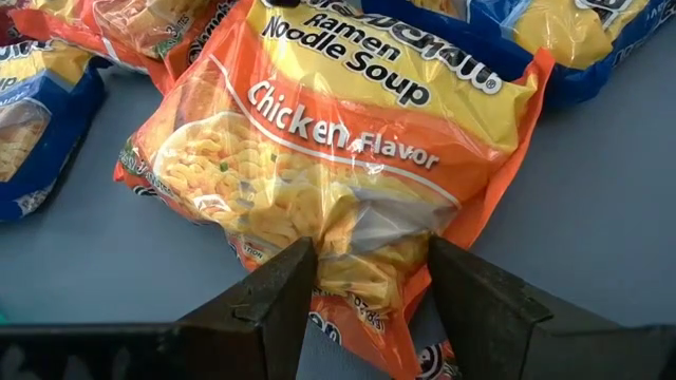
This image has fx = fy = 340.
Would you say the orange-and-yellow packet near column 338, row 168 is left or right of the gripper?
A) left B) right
A)
